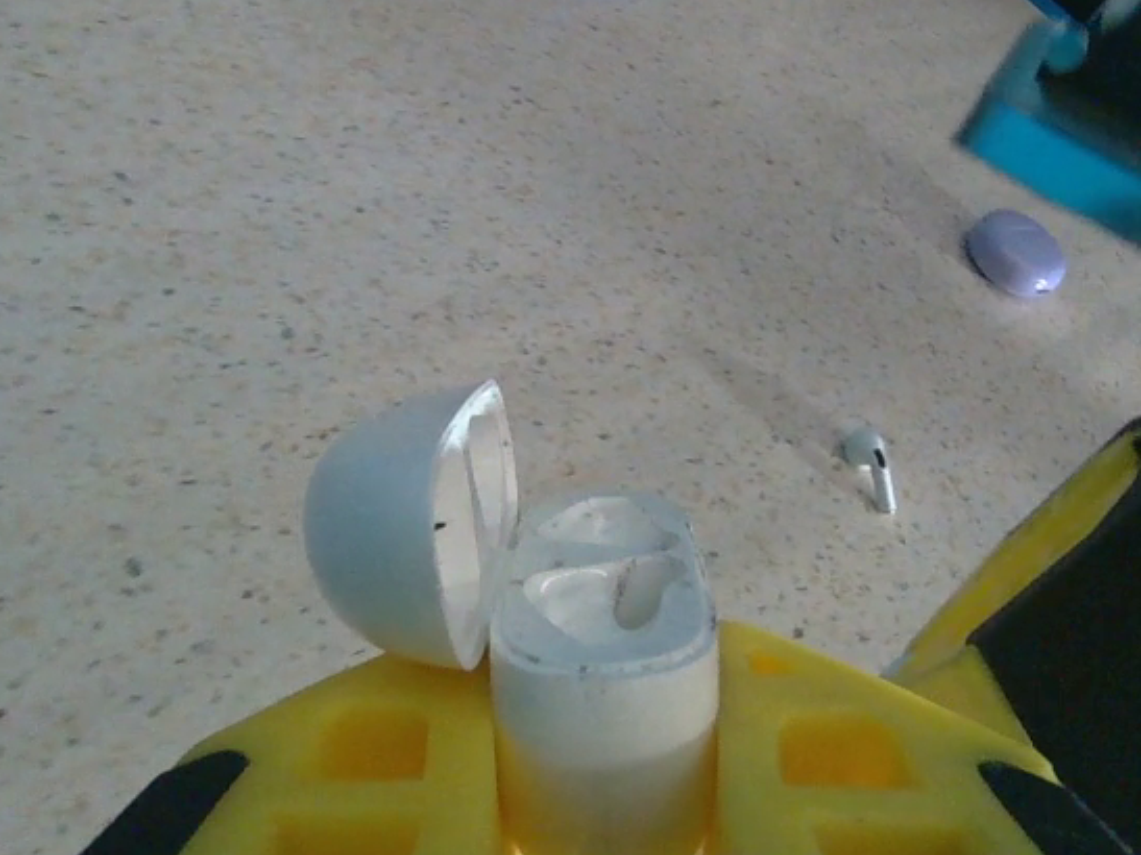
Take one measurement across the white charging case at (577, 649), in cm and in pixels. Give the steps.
Actual size ~ 4.4 cm
Edge pixels: (391, 410), (706, 815)
Apparent size = sqrt((706 - 391)**2 + (815 - 410)**2) = 513 px
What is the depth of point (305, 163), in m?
0.307
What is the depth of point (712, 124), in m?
0.408
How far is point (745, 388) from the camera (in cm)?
31.5
